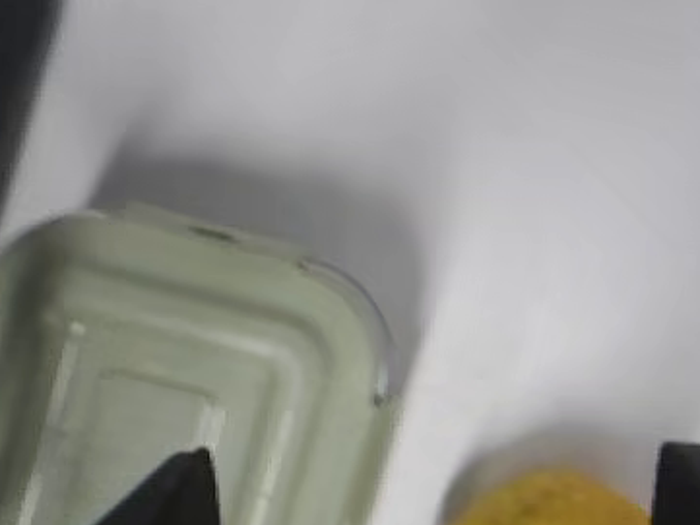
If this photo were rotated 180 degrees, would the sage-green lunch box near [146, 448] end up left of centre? no
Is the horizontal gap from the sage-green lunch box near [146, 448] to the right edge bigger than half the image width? yes
